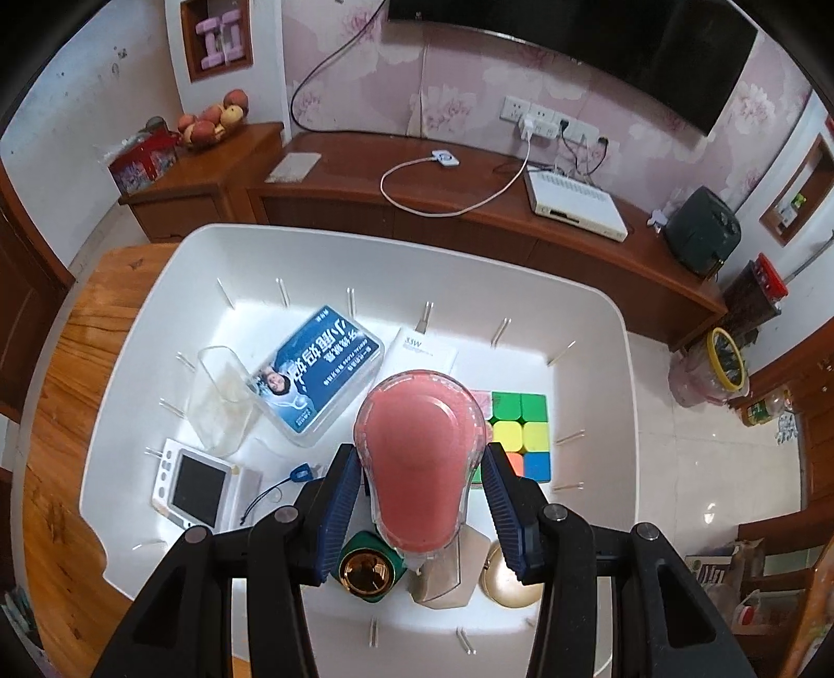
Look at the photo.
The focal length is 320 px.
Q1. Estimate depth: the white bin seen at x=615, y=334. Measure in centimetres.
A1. In this image, the depth of the white bin seen at x=615, y=334 is roughly 17.9 centimetres.

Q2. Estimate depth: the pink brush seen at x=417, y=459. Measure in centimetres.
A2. In this image, the depth of the pink brush seen at x=417, y=459 is roughly 10.5 centimetres.

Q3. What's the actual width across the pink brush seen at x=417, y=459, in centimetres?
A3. The width of the pink brush seen at x=417, y=459 is 4.2 centimetres.

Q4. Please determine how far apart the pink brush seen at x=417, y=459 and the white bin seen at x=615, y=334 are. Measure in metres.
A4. The white bin seen at x=615, y=334 lies at a distance from the pink brush seen at x=417, y=459 of about 0.155 metres.

